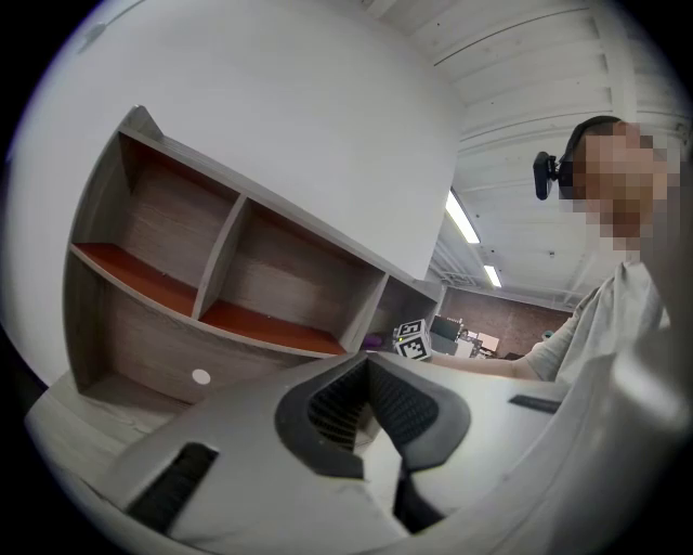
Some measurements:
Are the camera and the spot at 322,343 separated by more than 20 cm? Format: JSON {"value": true}
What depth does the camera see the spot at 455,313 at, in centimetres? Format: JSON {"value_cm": 511.4}
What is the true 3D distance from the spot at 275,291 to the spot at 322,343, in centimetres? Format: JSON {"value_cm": 16.4}
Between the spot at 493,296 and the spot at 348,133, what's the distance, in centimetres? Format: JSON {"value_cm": 609.4}
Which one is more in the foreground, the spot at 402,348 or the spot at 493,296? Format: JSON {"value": "spot at 402,348"}
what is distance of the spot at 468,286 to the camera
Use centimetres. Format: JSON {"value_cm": 487.5}
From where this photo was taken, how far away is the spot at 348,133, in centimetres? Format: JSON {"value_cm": 40.1}
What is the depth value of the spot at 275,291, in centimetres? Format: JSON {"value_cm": 36.5}
